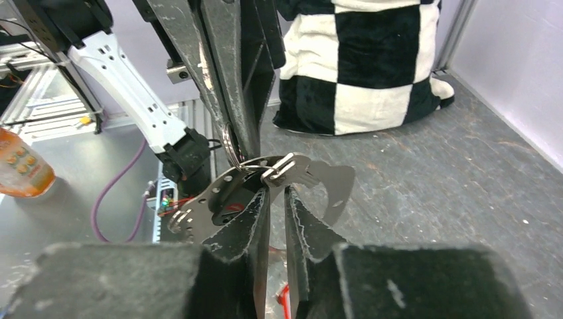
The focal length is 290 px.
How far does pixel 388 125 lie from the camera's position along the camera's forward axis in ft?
2.17

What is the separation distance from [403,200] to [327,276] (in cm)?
57.7

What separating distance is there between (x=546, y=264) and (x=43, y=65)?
145.7cm

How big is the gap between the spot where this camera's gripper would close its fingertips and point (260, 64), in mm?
80

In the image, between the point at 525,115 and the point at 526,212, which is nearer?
the point at 526,212

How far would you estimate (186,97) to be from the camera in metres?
0.81

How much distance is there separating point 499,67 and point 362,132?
387 millimetres

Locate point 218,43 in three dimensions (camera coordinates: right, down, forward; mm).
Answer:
(-28, -53, 130)

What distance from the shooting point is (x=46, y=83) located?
91.7cm

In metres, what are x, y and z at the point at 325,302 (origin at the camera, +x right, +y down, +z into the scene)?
(0.007, 0.022, 0.045)

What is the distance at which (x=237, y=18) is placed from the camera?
130mm

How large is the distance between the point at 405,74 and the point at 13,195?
2.793 ft

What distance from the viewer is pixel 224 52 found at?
131 millimetres

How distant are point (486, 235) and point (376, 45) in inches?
15.69

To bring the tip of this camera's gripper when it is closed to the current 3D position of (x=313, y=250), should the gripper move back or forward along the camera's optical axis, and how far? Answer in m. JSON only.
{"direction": "back", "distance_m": 0.077}

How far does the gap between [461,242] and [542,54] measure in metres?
0.46

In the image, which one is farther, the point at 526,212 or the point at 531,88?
the point at 531,88

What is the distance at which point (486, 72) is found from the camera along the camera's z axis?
753mm

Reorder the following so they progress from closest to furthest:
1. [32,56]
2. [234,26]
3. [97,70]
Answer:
[234,26] < [97,70] < [32,56]

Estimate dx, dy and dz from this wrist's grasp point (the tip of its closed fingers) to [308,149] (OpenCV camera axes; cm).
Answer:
(6.7, -4.1, 51.8)

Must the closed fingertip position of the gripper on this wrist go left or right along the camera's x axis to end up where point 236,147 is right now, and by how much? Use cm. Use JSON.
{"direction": "left", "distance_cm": 1.9}

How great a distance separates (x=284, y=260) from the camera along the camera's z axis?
501mm

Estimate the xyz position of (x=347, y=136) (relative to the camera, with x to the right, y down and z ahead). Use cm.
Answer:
(16.2, -5.7, 68.8)

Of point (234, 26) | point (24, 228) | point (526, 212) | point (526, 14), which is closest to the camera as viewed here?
point (234, 26)

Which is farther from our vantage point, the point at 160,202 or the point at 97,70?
the point at 160,202

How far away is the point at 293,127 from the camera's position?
0.69 metres

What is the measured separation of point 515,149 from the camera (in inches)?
24.99
